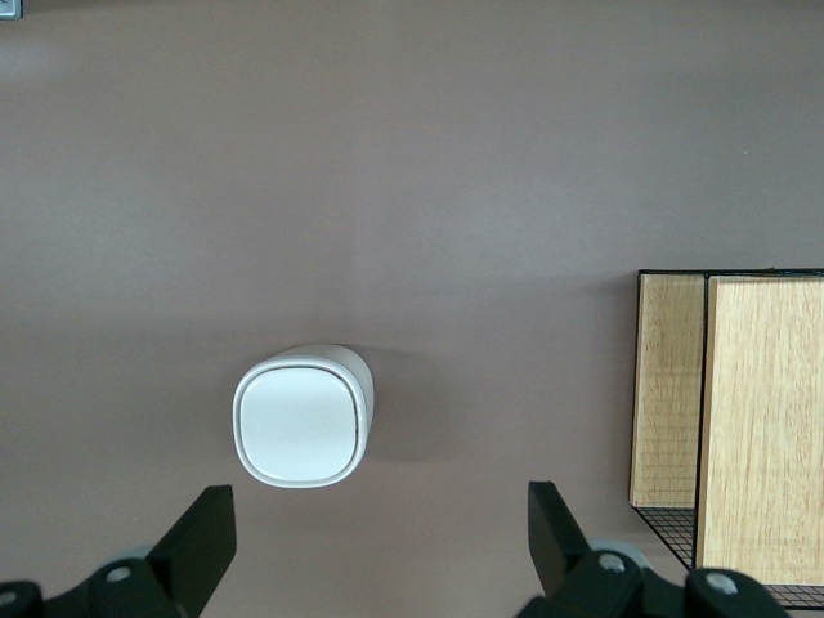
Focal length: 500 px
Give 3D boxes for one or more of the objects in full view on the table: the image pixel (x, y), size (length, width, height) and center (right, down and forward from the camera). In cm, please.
white plastic container: [303, 415]; [13.5, 13.4, 13.7]; [-10.7, 10.4, 55.6] cm

